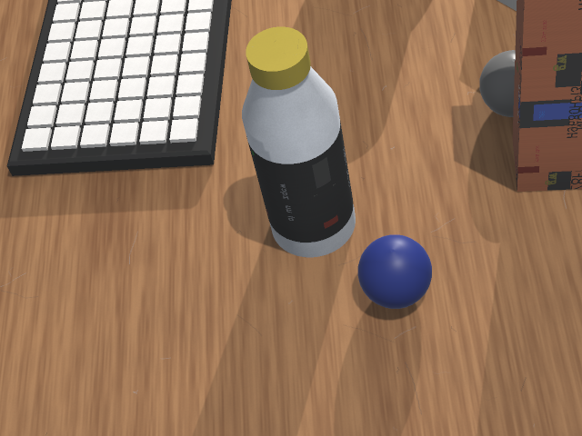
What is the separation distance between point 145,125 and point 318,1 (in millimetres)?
159

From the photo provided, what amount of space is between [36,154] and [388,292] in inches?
9.86

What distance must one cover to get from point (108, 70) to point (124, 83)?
17mm

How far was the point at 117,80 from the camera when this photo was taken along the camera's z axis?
718 mm

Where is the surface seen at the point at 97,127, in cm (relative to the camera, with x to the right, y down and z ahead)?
(-12.1, -5.7, 69.1)

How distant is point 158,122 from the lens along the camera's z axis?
68.6 cm

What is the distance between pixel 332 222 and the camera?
24.03 inches

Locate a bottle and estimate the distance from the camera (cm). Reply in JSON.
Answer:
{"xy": [296, 145], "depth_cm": 55.1}

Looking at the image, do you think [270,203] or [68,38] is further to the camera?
[68,38]

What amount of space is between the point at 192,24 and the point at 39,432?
0.29 meters

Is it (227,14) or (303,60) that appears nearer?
(303,60)

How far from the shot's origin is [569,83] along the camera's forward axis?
562mm

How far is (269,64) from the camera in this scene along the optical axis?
525 millimetres

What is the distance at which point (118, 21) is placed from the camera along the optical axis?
747 mm

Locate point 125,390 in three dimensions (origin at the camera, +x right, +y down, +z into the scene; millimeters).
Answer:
(-90, 93, 596)

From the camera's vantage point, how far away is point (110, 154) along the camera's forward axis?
0.68m

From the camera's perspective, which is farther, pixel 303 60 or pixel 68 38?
pixel 68 38

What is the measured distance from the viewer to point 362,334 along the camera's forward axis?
23.45 inches
